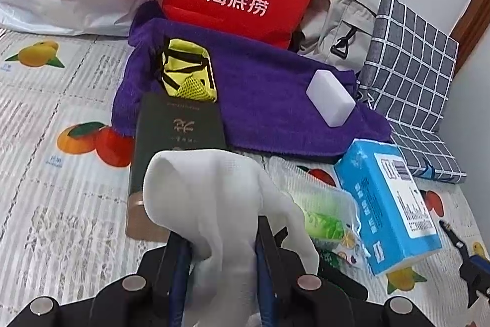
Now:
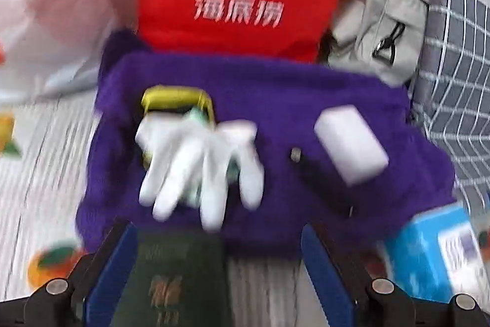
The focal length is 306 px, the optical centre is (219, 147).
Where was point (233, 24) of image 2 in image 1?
[232, 9]
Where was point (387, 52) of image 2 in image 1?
[342, 49]
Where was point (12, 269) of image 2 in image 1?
[44, 135]
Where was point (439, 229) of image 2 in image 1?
[375, 150]
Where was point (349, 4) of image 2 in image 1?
[317, 12]
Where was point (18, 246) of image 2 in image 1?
[53, 121]
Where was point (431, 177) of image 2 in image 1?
[370, 128]
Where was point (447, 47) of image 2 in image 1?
[387, 43]
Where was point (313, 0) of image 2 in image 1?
[290, 1]
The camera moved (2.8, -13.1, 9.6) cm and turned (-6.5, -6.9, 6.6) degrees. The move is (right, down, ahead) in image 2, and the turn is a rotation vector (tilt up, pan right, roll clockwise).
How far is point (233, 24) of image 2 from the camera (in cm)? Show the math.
In image 1: (232, 9)
Lens distortion: too large to triangulate
Depth ≈ 32.6 cm
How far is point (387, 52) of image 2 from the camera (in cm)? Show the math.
In image 1: (342, 49)
Lens distortion: too large to triangulate
Depth ≈ 35.1 cm
